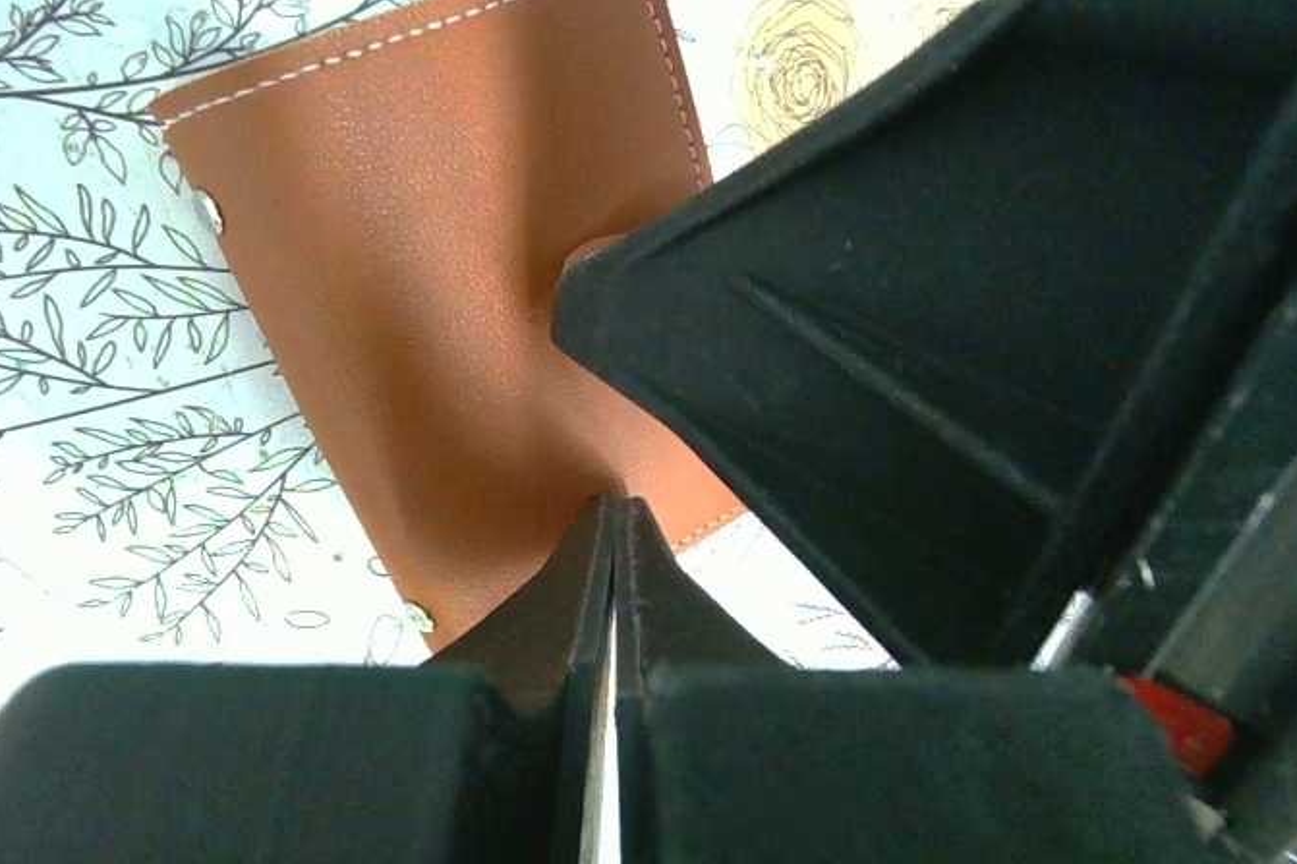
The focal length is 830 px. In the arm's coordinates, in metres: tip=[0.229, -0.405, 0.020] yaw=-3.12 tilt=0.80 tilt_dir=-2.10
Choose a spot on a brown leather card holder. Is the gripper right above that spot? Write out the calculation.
Brown leather card holder: at (457, 138)
Going straight down, the gripper lands at: (575, 487)
Offset right in the picture: about -0.028 m
Offset up in the picture: about 0.063 m
Picture right, in the arm's axes = (cos(yaw), sin(yaw)) = (cos(-3.12), sin(-3.12)) = (-1.000, -0.022)
Picture up, in the arm's axes = (-sin(yaw), cos(yaw)) = (0.022, -1.000)
Move = offset right * picture right + offset up * picture up = -0.028 * (-1.000, -0.022) + 0.063 * (0.022, -1.000) = (0.029, -0.062) m
New position = tip + move = (0.229, -0.405) + (0.029, -0.062) = (0.258, -0.467) m
Distance to move = sqrt(0.029^2 + (-0.062)^2) = 0.068 m
Lined up (within 0.02 m)? 0.068 >= 0.02, so no
